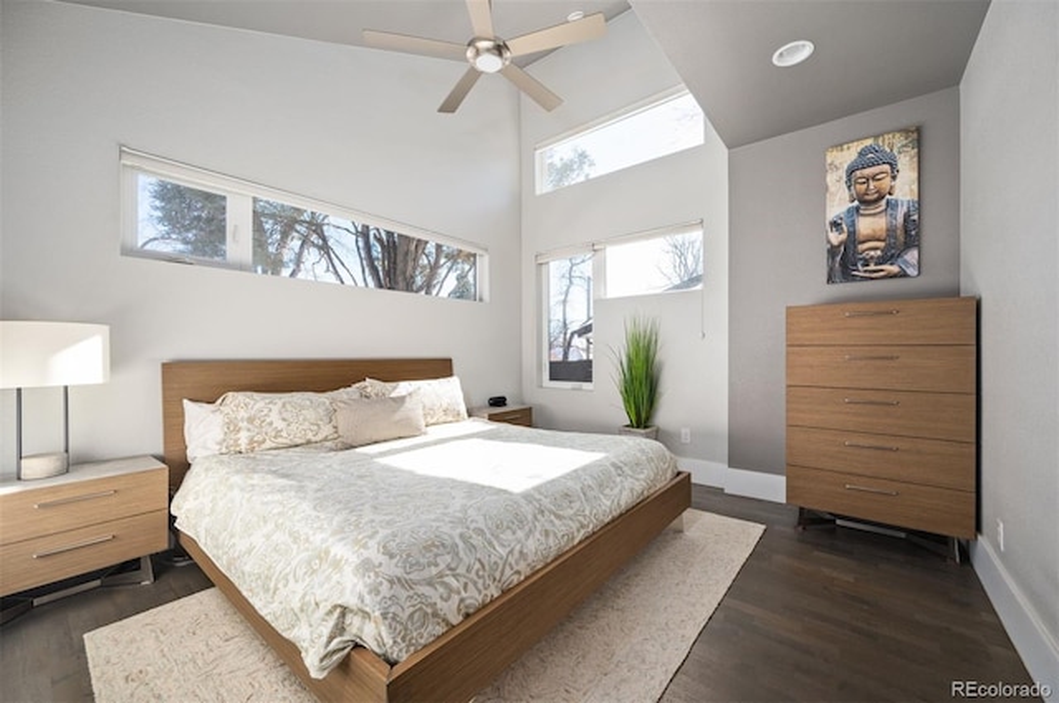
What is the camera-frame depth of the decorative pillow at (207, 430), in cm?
235.7
